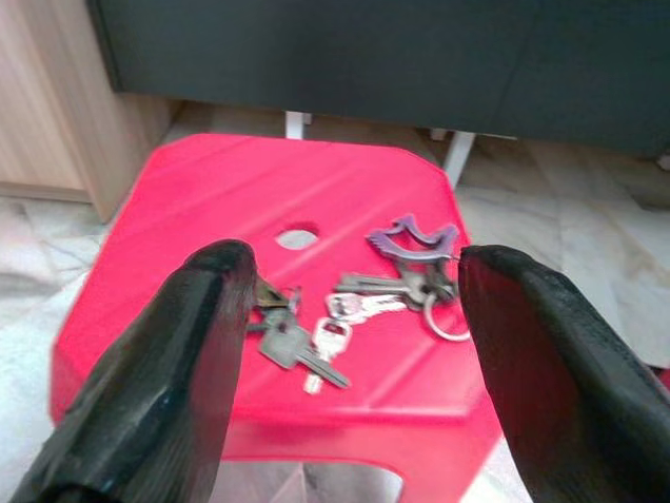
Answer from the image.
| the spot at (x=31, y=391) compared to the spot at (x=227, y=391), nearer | spot at (x=227, y=391) |
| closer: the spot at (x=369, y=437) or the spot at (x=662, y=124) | spot at (x=369, y=437) |
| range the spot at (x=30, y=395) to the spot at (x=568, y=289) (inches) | 31.3 |
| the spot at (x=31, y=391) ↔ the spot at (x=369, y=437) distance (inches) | 25.7 |
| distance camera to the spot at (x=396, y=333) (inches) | 10.0 |
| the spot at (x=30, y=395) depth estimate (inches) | 25.5 |
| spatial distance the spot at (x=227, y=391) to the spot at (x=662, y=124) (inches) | 41.6 |
